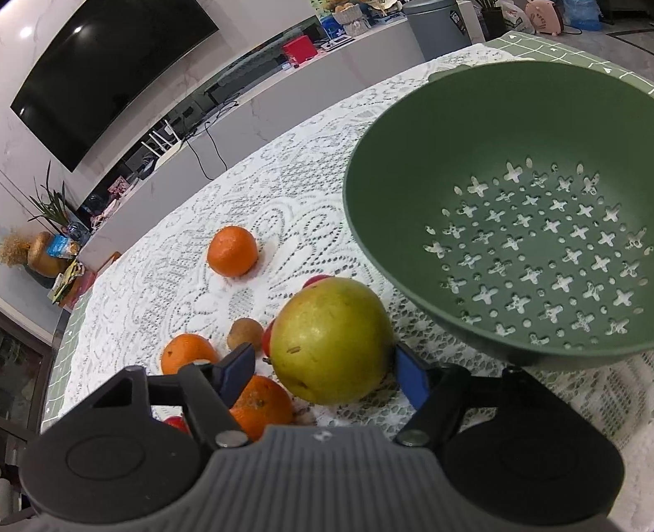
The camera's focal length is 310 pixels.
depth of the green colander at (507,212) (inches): 7.3
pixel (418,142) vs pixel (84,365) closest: pixel (418,142)
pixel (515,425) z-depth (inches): 2.0
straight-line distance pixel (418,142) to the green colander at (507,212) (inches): 3.0
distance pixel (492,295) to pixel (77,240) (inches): 91.9
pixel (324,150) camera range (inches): 14.0
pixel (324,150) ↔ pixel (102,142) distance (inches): 71.1
